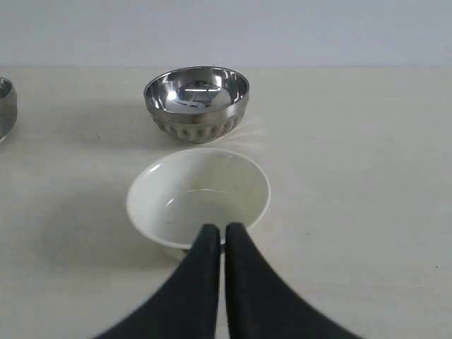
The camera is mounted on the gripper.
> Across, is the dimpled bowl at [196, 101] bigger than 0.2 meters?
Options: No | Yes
No
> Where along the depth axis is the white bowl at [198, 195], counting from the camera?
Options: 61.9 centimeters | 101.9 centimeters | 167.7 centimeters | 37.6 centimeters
37.6 centimeters
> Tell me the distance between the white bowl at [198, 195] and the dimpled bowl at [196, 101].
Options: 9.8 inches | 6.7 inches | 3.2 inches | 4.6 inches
6.7 inches
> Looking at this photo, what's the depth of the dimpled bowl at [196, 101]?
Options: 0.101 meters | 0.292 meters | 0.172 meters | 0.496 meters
0.496 meters
